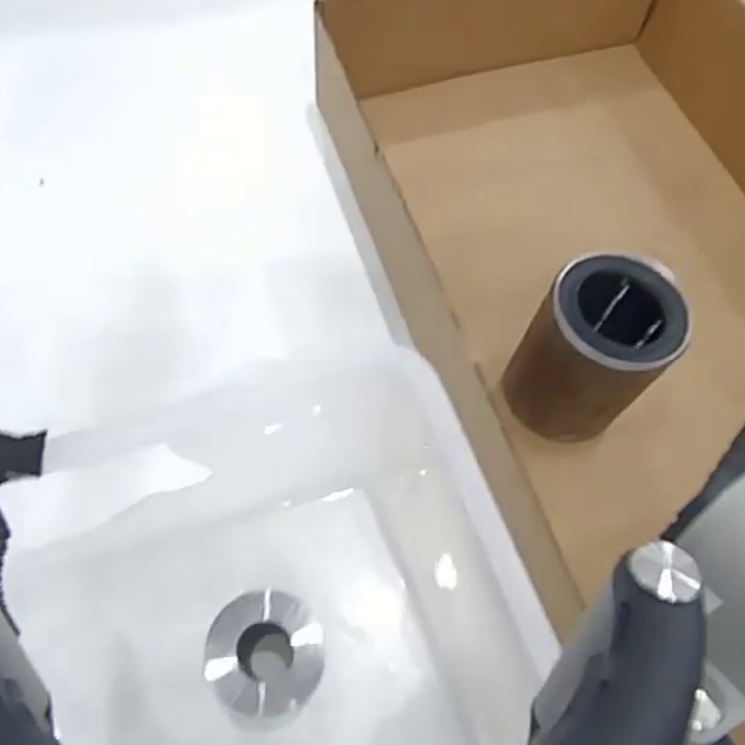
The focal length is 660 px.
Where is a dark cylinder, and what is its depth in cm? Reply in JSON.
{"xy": [593, 345], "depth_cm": 22.4}
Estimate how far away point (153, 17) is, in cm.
42.5
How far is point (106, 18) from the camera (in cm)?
42.6
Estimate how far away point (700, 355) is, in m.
0.299
